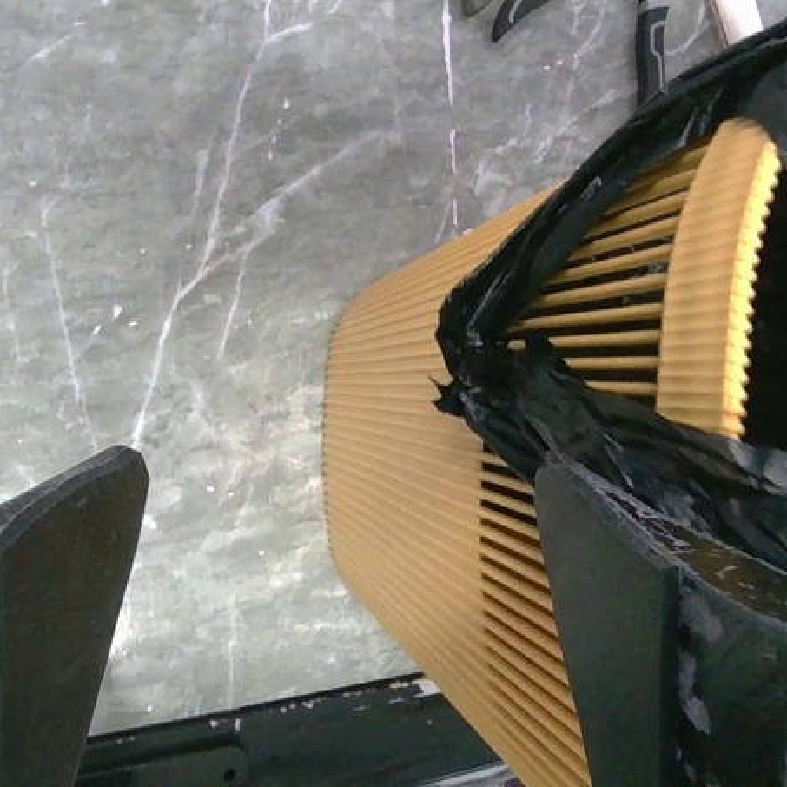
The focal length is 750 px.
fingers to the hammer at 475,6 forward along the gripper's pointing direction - 36.9 centimeters
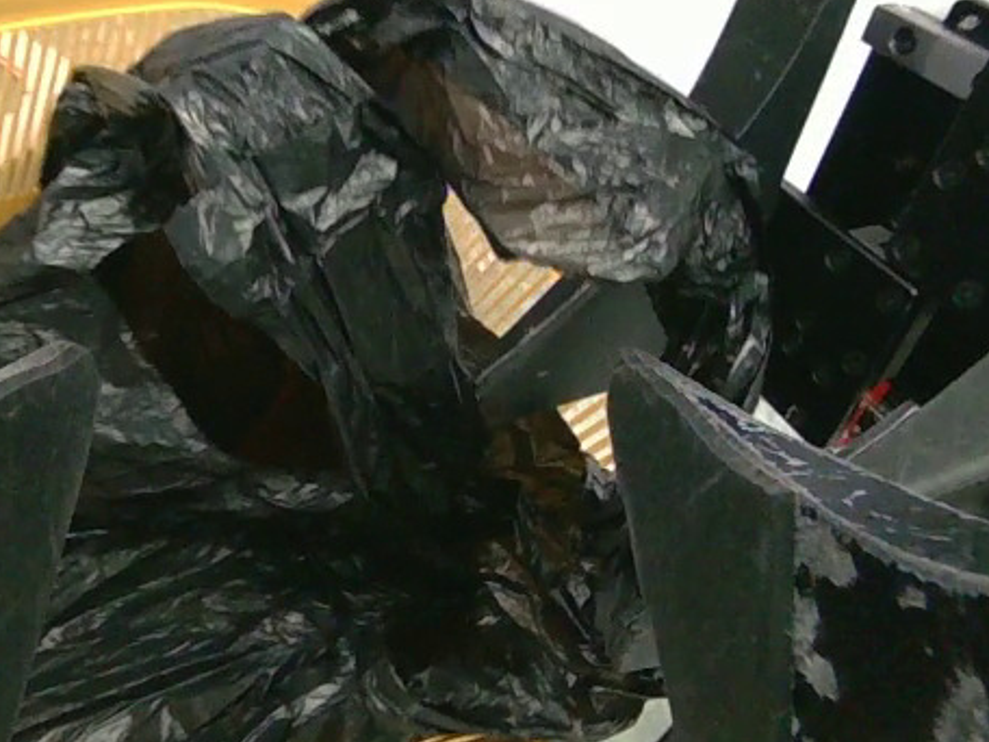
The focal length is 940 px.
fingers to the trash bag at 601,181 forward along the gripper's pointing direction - 2.9 centimeters
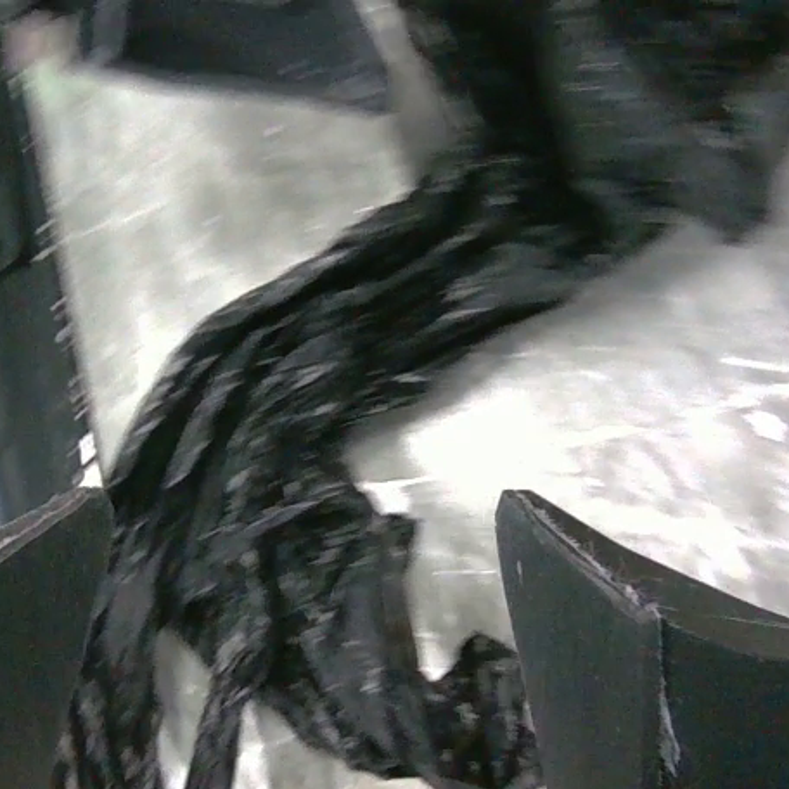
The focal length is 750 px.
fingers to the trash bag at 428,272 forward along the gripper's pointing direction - 10.2 centimeters
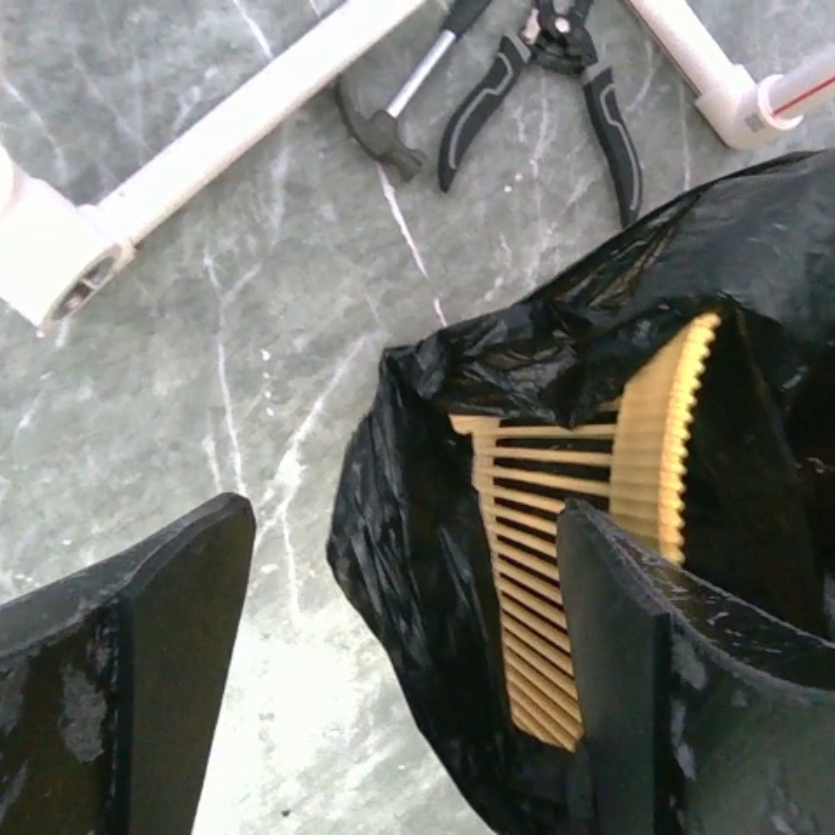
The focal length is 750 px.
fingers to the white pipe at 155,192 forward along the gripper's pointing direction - 23.6 centimeters
